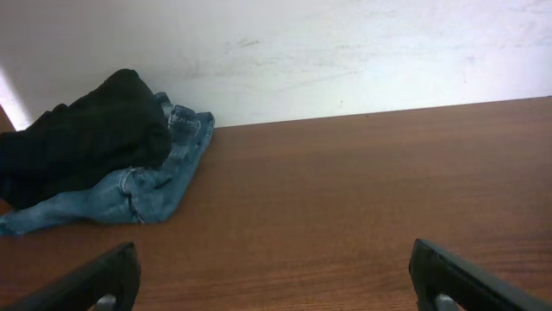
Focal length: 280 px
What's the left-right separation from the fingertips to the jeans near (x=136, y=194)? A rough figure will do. 17 centimeters left
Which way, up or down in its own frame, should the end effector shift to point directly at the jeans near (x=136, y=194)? down
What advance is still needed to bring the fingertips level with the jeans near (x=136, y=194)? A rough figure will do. approximately 21 centimeters
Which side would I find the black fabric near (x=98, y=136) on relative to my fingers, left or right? left
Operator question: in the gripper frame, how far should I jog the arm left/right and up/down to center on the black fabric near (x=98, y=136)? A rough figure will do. 23 centimeters left, then 6 centimeters down
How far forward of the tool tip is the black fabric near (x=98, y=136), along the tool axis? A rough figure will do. approximately 26 centimeters
